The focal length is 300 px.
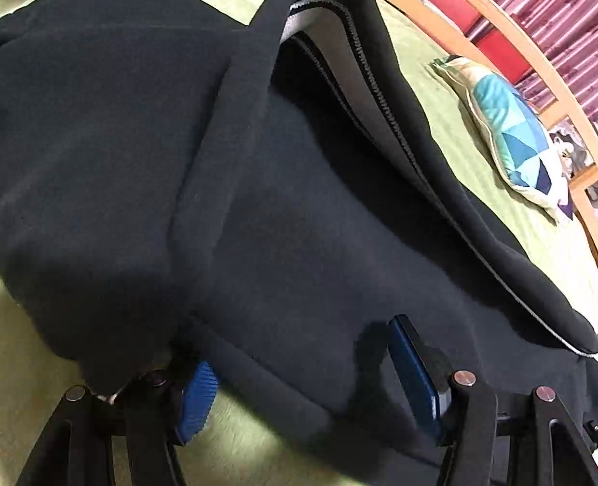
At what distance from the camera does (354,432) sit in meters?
0.10

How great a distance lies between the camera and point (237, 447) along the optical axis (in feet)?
0.28

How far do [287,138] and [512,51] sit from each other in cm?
204.6

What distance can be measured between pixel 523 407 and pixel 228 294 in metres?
0.10

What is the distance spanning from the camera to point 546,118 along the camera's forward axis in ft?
1.96

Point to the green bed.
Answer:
(2, 391)

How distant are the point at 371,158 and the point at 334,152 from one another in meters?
0.03

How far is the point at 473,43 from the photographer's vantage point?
1313 mm

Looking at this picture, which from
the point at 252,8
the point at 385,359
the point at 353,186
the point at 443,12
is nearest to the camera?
the point at 385,359

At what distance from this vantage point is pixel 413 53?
0.48 meters

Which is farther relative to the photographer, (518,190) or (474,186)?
(518,190)

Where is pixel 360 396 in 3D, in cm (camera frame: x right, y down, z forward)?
(2.4, 6.0, 10.4)

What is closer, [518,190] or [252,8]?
[252,8]

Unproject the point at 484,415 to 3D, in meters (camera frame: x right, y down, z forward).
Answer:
(0.046, 0.044, 0.055)

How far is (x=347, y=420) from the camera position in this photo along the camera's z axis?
0.327ft

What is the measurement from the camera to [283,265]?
4.58 inches

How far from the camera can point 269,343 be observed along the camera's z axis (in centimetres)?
10.0

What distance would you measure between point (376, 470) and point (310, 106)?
0.628 ft
